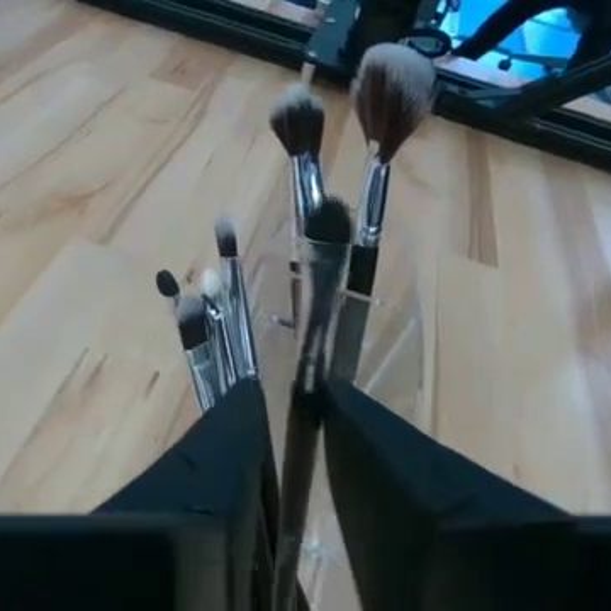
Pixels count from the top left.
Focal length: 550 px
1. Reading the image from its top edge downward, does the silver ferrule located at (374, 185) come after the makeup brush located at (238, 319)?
No
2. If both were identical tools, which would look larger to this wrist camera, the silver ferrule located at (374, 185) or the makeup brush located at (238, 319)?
The makeup brush
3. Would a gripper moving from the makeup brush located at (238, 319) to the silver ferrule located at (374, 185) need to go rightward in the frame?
Yes
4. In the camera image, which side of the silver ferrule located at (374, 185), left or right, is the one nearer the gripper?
Left
